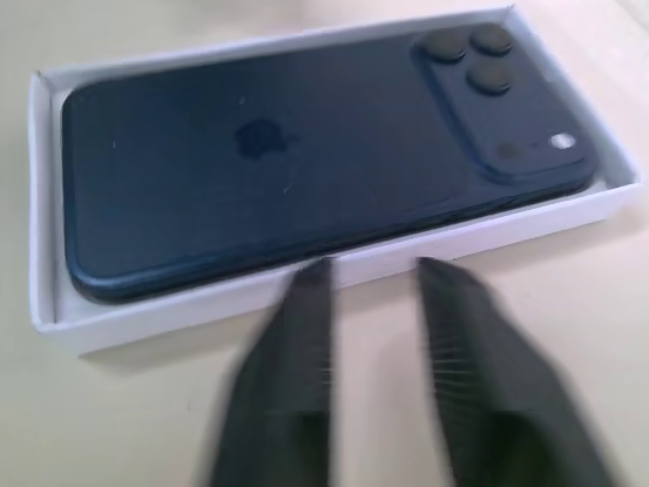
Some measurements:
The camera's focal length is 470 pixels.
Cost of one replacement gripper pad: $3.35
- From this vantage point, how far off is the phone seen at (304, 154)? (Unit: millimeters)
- 127 millimetres
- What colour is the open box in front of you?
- The open box is white.
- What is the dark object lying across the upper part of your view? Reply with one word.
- Phone
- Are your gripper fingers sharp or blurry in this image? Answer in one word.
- Blurry
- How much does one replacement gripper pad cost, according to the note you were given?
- $3.35 per pad
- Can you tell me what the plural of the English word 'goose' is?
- The plural of 'goose' is 'geese'.
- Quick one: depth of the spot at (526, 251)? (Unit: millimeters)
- 145 millimetres
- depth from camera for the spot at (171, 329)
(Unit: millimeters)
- 120 millimetres
